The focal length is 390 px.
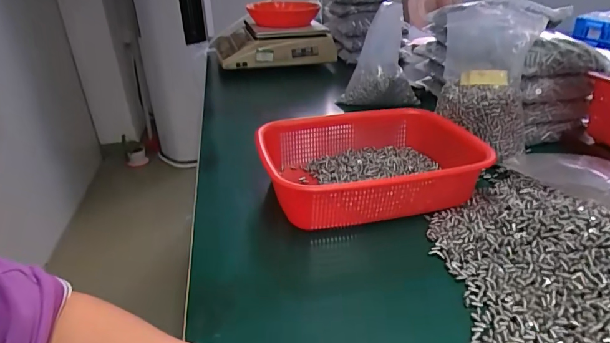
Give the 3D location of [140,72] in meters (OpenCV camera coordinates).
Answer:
(-0.862, -0.522, 2.065)

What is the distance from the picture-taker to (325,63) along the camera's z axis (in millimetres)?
1103

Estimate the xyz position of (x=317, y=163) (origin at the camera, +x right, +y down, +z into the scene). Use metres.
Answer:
(0.019, -0.013, 0.600)

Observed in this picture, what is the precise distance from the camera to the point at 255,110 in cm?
112.8

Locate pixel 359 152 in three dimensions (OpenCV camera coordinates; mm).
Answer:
(86, -30, 621)

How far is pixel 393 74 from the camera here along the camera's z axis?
2.626ft

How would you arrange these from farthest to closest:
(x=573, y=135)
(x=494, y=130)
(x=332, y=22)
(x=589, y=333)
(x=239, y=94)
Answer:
1. (x=332, y=22)
2. (x=239, y=94)
3. (x=573, y=135)
4. (x=494, y=130)
5. (x=589, y=333)

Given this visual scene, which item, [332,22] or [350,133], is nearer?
[350,133]

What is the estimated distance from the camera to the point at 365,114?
0.630m

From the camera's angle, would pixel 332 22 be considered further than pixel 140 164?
No

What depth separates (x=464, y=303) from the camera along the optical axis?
37.1 cm

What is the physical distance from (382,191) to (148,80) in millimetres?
1990

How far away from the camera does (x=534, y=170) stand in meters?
0.556

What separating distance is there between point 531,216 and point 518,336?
15.7 cm

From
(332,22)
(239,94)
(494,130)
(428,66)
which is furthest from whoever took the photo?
(332,22)

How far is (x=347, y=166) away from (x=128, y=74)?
1832 mm

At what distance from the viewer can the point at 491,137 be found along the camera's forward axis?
578mm

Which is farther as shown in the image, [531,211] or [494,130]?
[494,130]

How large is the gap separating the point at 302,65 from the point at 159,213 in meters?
1.373

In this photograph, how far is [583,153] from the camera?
2.009 feet

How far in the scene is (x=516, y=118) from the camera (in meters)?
0.570

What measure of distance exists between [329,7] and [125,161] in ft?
4.612

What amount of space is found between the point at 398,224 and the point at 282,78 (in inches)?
27.60
